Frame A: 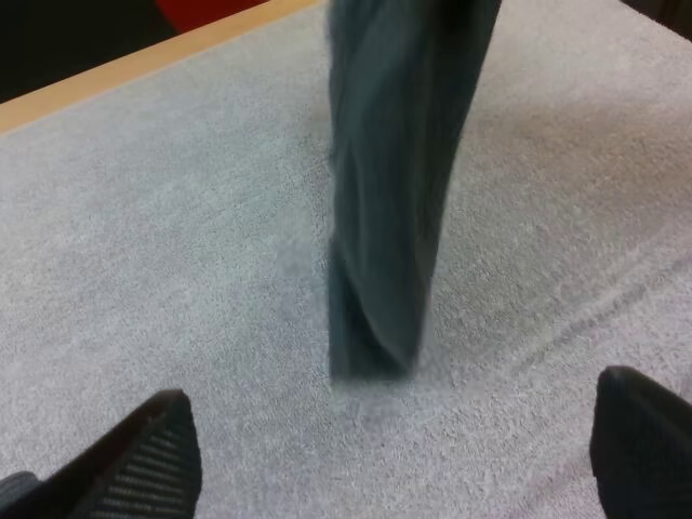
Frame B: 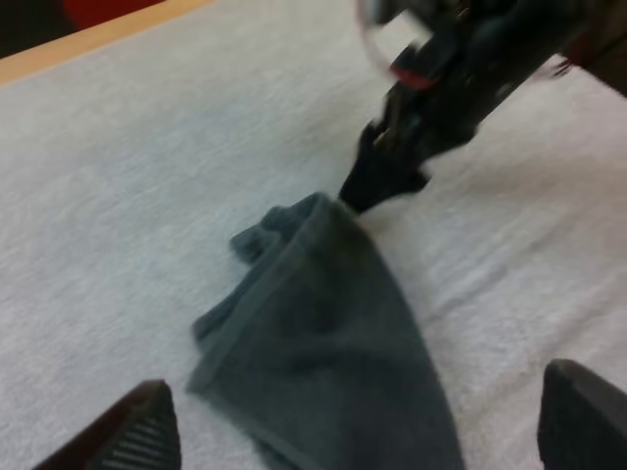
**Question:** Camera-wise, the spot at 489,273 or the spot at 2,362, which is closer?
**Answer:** Closer: the spot at 2,362

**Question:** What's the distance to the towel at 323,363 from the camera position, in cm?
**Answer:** Its depth is about 38.7 cm.

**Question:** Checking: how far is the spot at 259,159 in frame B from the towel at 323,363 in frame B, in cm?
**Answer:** Looks like 20.1 cm.

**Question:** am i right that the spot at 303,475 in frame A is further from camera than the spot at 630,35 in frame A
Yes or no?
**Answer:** no

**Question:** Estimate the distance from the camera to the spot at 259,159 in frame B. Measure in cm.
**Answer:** I'd say 50.8 cm.

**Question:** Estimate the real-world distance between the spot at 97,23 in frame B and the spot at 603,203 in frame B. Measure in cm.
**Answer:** Just about 50.1 cm.

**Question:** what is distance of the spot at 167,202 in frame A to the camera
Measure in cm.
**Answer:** 51.1 cm or so.

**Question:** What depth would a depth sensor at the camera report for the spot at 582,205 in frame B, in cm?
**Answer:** It's roughly 51.5 cm from the lens.

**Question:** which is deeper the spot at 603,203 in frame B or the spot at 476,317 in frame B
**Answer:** The spot at 603,203 in frame B, by depth.

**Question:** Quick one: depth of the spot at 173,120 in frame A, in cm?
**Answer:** 56.6 cm.

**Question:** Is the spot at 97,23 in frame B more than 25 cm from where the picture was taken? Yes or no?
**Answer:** yes

